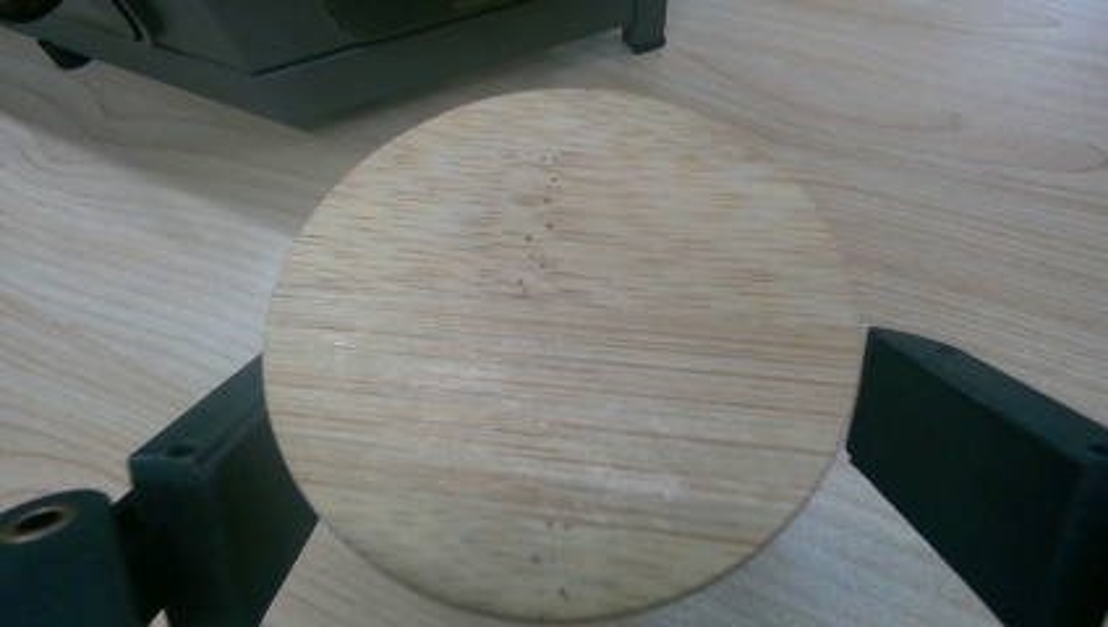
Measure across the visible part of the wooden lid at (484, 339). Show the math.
Physical size ≈ 5.8 cm
Edges: (275, 300), (847, 407)
Size in the image = √((847 - 275)² + (407 - 300)²) = 582 px
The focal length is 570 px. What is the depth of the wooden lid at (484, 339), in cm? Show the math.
Depth = focal length · physical size / size in the image = 570 · 5.8 / 582 = 5.7 cm
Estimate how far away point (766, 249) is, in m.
0.063
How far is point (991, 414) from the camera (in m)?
0.066
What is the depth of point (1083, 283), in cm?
14.7
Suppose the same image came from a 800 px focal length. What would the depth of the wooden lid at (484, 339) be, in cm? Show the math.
Depth = focal length · physical size / size in the image = 800 · 5.8 / 582 = 8.0 cm
